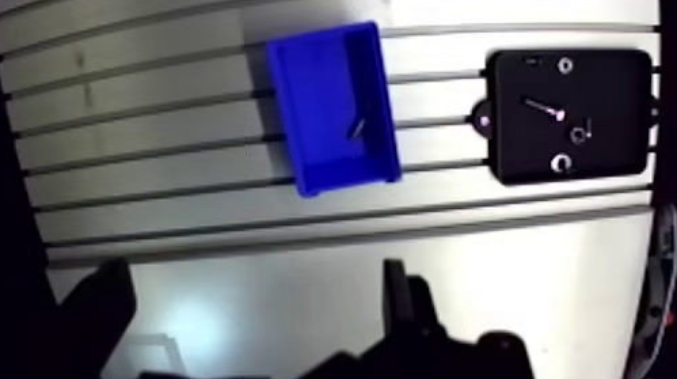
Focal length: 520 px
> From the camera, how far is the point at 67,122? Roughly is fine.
56 centimeters.
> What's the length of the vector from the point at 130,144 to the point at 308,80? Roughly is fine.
22 centimeters.
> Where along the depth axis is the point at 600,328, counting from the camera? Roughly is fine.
63 centimeters.
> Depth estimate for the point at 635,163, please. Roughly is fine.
56 centimeters.
